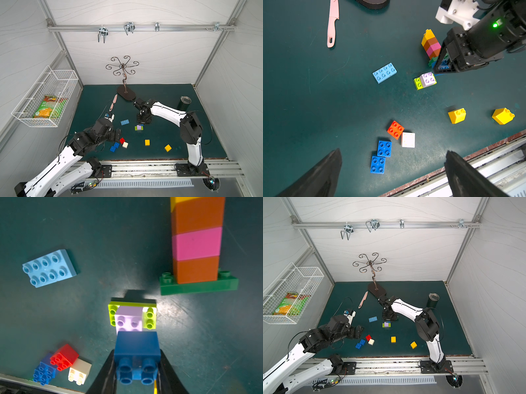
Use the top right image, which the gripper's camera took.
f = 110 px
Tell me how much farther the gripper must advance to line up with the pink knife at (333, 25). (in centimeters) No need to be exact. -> 32 centimeters
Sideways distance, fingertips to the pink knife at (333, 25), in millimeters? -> Left by 182 millimeters
